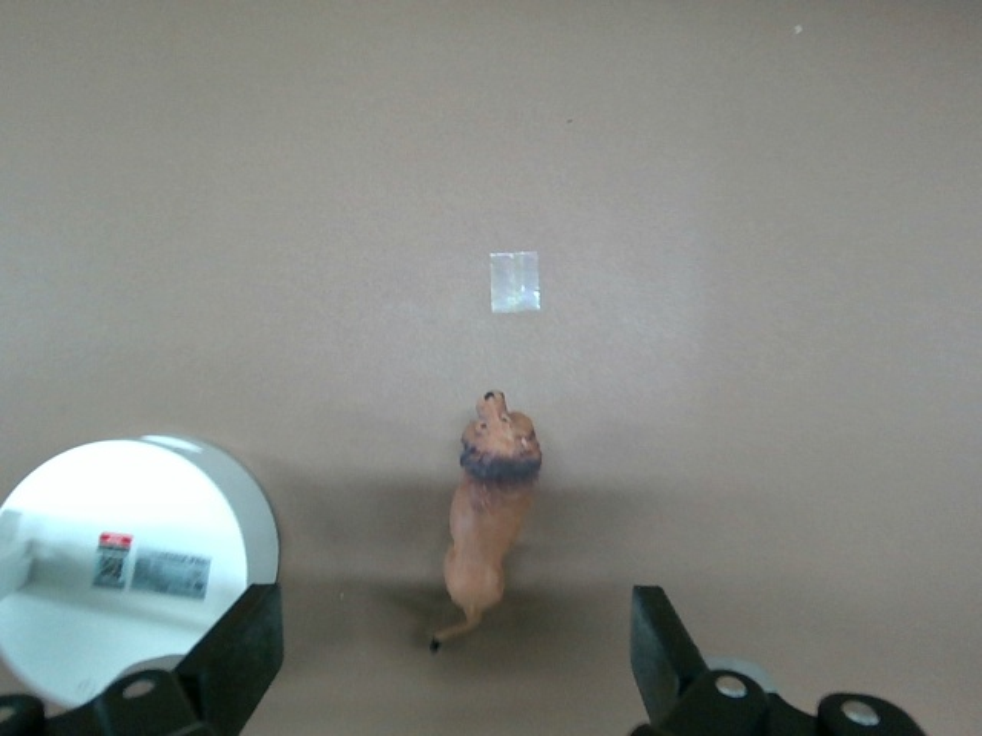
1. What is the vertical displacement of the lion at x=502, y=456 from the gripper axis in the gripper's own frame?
2.7cm up
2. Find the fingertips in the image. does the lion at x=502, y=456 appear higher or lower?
higher
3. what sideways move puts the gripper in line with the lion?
1.3cm right
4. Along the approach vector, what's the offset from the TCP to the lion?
5.9cm
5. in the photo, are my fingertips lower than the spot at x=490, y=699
no
